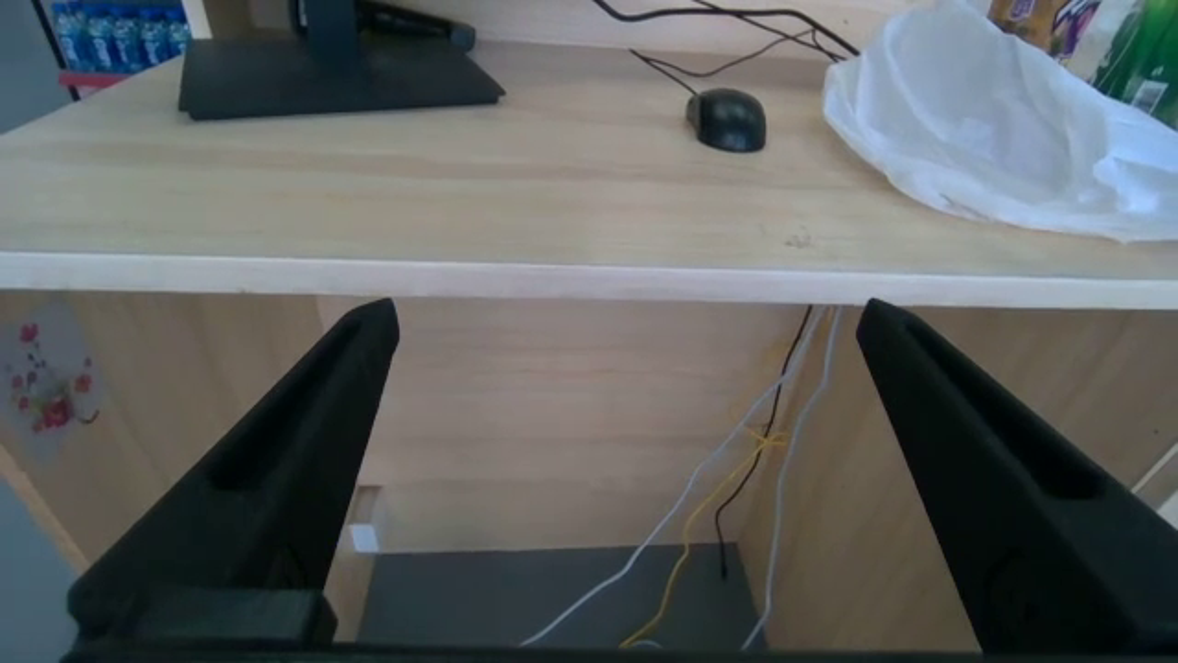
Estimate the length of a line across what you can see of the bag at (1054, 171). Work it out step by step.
Real span: about 21.9 cm
Opposite edges: (866, 50), (1161, 241)
Span in pixels = sqrt((1161 - 866)^2 + (241 - 50)^2) = 351 px
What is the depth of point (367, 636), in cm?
106.7
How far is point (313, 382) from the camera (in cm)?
10.3
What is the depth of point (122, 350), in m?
0.420
